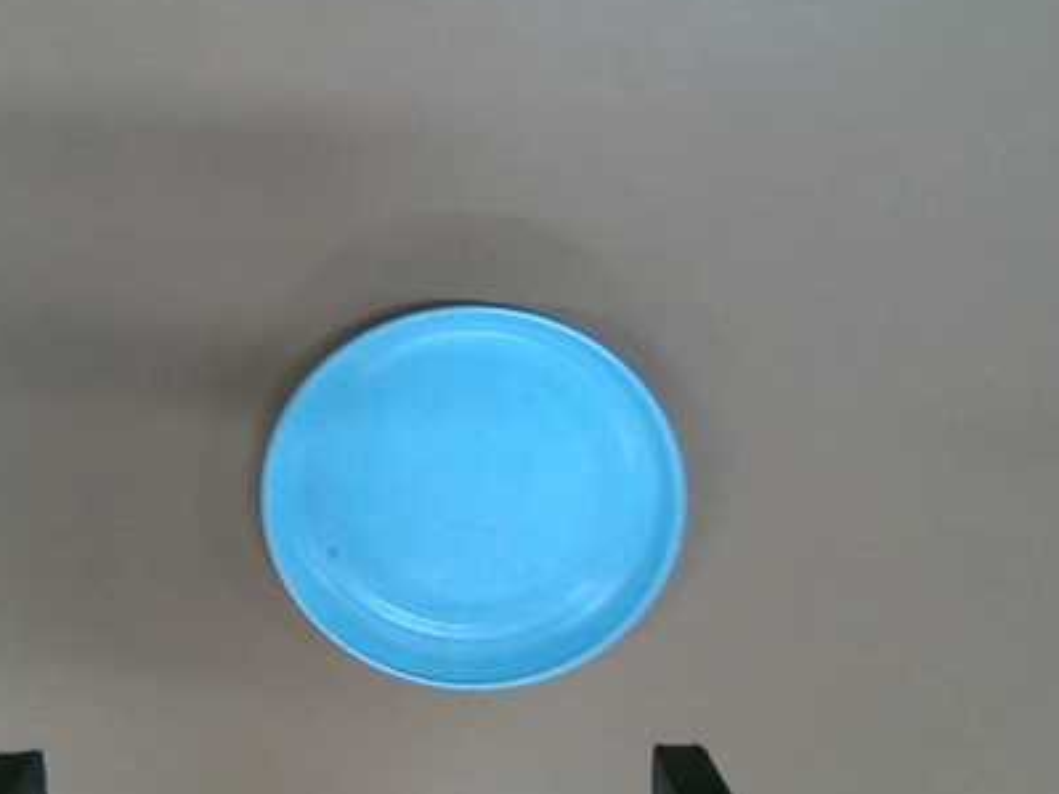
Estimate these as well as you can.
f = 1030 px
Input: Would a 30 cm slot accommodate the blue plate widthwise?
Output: Yes
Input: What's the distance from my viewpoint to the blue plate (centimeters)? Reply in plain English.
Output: The scene depth at the blue plate is 50.4 cm.
